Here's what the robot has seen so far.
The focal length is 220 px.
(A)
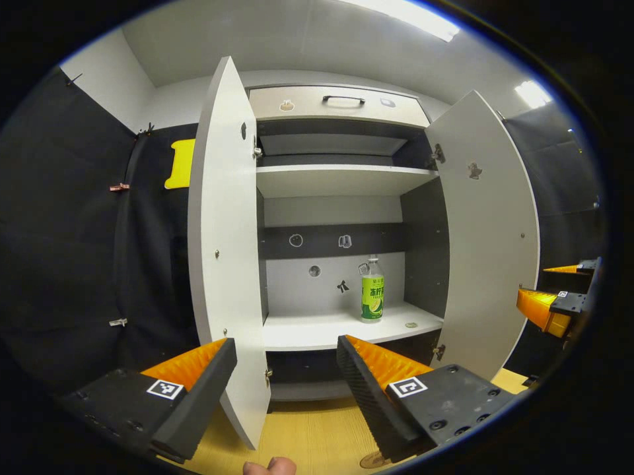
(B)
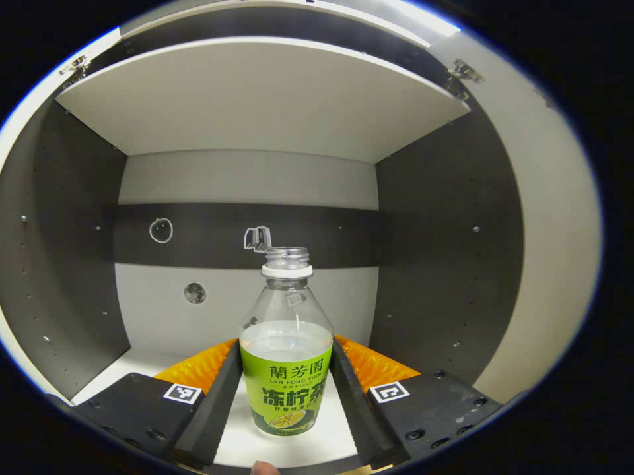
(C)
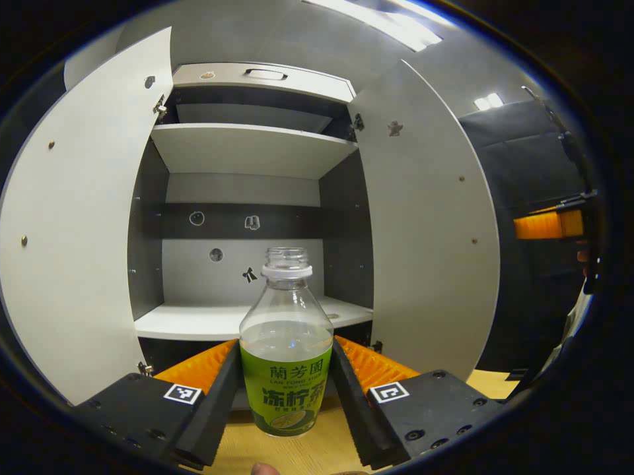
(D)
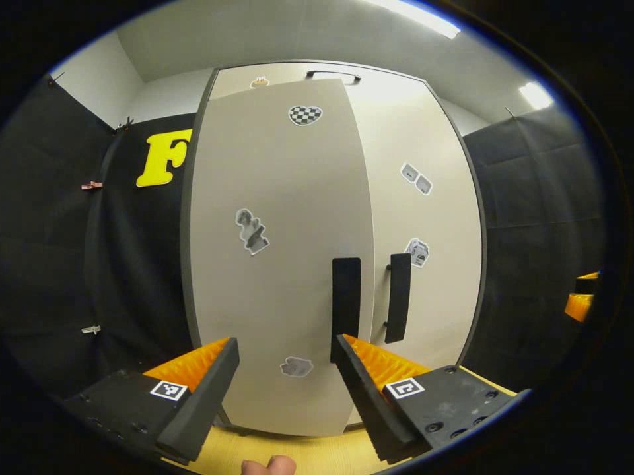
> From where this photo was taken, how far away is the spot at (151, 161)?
Approximately 65.5 centimetres.
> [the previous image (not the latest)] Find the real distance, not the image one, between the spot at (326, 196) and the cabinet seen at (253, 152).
Approximately 28.5 centimetres.
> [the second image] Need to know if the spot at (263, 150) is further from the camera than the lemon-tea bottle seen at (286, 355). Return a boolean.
True
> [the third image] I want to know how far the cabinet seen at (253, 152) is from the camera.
Approximately 49.4 centimetres.
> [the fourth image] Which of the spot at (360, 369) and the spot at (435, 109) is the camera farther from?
The spot at (435, 109).
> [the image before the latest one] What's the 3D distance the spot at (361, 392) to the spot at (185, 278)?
Approximately 59.3 centimetres.
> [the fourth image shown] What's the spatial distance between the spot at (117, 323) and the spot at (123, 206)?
Approximately 58.7 centimetres.
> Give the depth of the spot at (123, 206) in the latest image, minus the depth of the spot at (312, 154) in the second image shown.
22.6 centimetres.
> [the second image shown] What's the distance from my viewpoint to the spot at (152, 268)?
Approximately 27.3 centimetres.
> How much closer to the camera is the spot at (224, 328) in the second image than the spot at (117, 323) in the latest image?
20.3 centimetres.
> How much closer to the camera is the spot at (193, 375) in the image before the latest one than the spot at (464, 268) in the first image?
33.2 centimetres.
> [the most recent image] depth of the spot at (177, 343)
Approximately 63.0 centimetres.
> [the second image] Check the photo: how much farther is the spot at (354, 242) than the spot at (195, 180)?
Approximately 9.0 centimetres.
